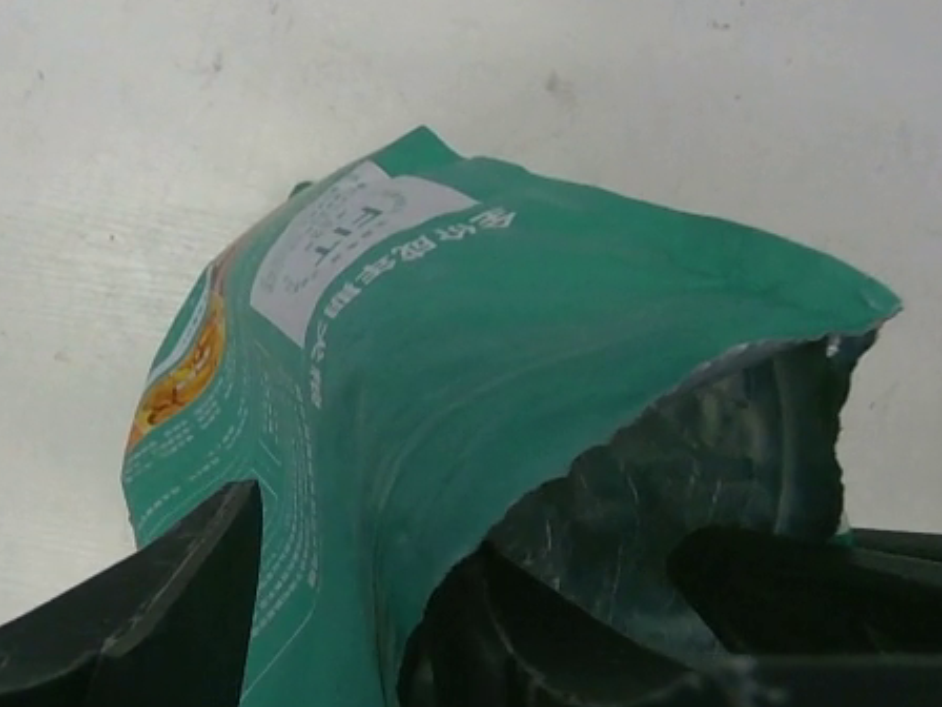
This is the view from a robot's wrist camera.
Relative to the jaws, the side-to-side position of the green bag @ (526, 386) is 0.029 m right.
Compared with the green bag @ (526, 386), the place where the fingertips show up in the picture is lower.
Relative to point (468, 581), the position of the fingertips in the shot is higher.
